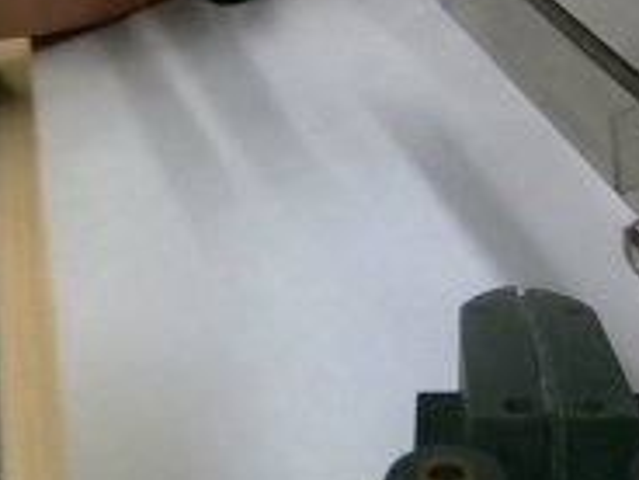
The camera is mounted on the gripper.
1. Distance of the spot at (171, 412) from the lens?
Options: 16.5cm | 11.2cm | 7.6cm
16.5cm
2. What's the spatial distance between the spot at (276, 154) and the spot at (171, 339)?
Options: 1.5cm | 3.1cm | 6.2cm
6.2cm
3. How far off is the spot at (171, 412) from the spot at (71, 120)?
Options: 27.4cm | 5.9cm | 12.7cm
12.7cm
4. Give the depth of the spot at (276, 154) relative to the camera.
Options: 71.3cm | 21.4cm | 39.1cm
21.4cm
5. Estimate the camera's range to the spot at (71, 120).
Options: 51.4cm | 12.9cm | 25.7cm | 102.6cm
25.7cm
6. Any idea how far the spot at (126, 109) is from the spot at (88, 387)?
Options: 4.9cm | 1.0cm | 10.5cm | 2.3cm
10.5cm
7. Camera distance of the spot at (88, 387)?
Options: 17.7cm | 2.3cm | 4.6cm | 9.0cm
17.7cm
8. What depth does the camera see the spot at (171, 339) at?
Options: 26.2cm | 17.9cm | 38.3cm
17.9cm
